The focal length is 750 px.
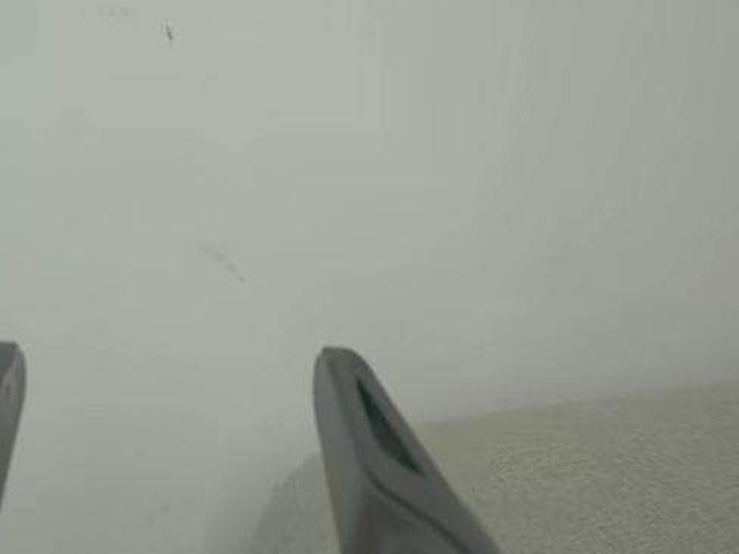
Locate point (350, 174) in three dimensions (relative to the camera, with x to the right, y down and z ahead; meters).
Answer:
(-0.017, -0.077, 0.573)

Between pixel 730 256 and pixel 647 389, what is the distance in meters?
0.129

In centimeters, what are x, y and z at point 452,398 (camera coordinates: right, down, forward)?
(6.7, 10.5, 66.2)

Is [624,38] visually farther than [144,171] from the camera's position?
Yes

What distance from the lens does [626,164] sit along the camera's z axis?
25.18 inches

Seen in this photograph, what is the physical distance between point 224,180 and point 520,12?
0.241 metres

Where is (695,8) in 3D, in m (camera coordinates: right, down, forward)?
(0.231, -0.195, 0.616)

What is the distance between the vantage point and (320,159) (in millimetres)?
562

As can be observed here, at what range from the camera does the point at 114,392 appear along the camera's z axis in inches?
22.17

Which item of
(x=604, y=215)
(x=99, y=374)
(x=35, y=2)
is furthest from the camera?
(x=604, y=215)

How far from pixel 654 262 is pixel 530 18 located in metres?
0.230

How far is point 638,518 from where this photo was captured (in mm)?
386

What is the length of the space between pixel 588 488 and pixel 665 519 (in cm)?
4.0

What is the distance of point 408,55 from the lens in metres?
0.560

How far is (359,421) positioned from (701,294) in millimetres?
667

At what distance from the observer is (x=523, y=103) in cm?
59.9

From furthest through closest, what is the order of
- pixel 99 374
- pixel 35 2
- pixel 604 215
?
pixel 604 215
pixel 99 374
pixel 35 2

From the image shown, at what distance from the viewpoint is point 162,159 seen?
1.717ft

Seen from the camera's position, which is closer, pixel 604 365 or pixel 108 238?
pixel 108 238

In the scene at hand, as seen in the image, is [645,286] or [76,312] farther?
[645,286]

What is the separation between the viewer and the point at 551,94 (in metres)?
0.603

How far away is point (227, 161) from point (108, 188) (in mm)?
90

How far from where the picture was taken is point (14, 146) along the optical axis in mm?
486
